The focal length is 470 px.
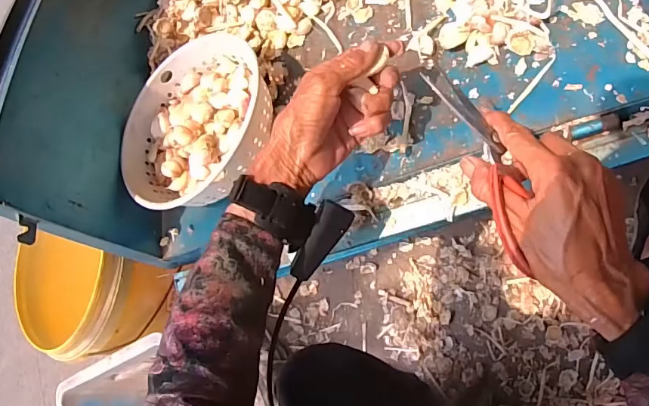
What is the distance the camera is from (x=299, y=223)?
372 millimetres

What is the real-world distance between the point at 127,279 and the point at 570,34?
65.3 centimetres

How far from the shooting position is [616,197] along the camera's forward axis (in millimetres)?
248

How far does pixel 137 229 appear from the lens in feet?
1.74

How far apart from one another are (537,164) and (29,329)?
0.83 metres

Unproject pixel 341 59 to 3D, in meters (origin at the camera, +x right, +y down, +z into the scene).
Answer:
(0.011, -0.114, 0.360)

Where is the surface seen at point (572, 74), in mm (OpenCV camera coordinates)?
(226, -122, 377)

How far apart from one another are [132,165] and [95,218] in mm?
85

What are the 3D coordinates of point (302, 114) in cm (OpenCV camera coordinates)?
(-1.8, -6.6, 34.6)

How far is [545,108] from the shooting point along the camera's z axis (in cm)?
37.9

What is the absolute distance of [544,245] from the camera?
0.25 metres

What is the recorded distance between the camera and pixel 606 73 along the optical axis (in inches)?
14.19

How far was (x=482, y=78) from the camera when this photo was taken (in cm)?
42.4

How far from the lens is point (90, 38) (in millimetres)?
524

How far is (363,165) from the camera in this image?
45.1cm
